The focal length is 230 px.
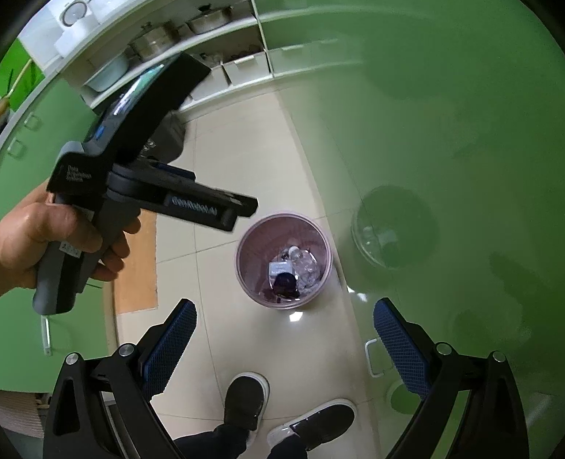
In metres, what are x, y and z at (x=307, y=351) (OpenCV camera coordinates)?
(0.069, 0.339, 0.557)

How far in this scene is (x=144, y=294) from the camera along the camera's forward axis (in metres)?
0.720

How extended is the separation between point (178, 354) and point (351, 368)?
597 millimetres

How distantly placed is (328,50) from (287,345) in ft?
2.132

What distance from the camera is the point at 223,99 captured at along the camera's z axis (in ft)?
3.256

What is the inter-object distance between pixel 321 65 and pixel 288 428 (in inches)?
31.40

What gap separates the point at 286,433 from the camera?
0.434 meters

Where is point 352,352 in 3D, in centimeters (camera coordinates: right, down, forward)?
(19.5, 33.8, 53.2)

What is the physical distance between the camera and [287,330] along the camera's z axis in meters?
0.590

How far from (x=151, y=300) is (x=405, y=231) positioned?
33.25 inches

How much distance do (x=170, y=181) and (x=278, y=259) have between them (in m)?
0.542

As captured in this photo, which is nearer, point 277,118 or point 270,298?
point 270,298

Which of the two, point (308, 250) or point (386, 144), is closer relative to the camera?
point (386, 144)

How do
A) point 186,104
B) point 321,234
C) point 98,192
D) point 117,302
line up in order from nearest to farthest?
point 98,192 < point 321,234 < point 117,302 < point 186,104

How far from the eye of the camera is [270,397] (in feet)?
1.712

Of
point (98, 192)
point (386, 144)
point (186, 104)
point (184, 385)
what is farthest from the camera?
point (186, 104)

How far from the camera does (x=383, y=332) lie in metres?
0.088

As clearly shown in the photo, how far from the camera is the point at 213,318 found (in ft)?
2.102

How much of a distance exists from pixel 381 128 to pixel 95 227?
0.682ft

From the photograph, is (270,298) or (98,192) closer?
(98,192)

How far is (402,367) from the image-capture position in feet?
0.216

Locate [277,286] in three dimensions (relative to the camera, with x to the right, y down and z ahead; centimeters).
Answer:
(-1.5, 15.8, 60.9)

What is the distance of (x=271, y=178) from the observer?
0.790 meters
